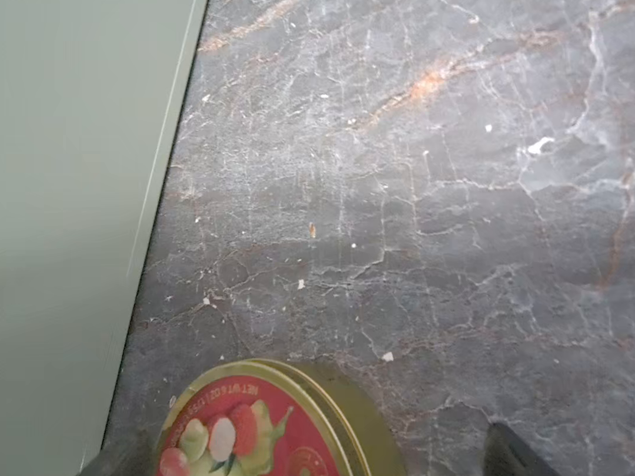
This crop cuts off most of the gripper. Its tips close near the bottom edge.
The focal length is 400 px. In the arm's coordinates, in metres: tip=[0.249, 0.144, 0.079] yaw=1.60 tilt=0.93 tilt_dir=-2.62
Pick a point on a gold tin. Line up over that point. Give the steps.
Gold tin: at (340, 408)
Where the gripper would land: (410, 420)
Error right in the picture ≈ -0.015 m
Error up in the picture ≈ 0.005 m
Picture right, in the arm's axes = (cos(yaw), sin(yaw)) = (cos(1.60), sin(1.60)) = (-0.029, 1.000)
Picture up, in the arm's axes = (-sin(yaw), cos(yaw)) = (-1.000, -0.029)
Move = error right × picture right + error up × picture up = -0.015 × (-0.029, 1.000) + 0.005 × (-1.000, -0.029) = (-0.005, -0.015) m
Goal = tip + move = (0.249, 0.144) + (-0.005, -0.015) = (0.244, 0.129) m
Distance to move = √((-0.005)² + (-0.015)²) = 0.016 m
Lined up before the move (within 0.02 m)? 0.016 < 0.02, so yes
